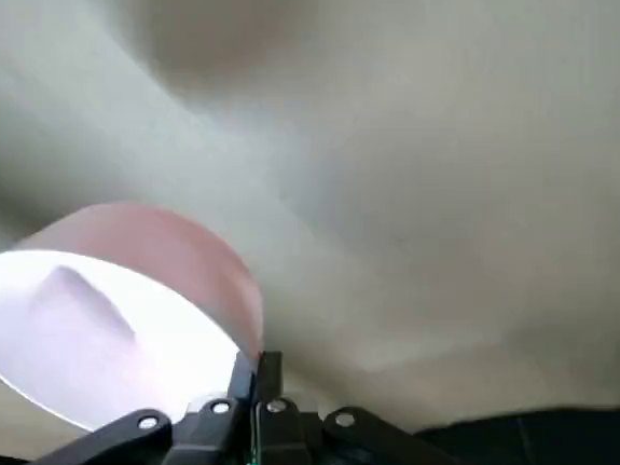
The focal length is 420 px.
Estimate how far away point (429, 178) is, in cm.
28.0
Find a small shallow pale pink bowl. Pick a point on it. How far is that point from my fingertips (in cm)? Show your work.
Where the fingertips would meet: at (262, 369), depth ~ 15.6 cm
Small shallow pale pink bowl: at (122, 310), depth ~ 20.9 cm
Ahead = object depth - fingertip depth = 20.9 - 15.6 = 5.3 cm
Right of the fingertips ~ -7.3 cm
Down from the fingertips ~ -1.1 cm
Straight-line distance = sqrt(ahead**2 + right**2 + down**2) = sqrt(5.3**2 + (-7.3)**2 + (-1.1)**2) = 9.1 cm
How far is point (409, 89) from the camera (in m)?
0.23
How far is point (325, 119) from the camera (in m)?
0.25
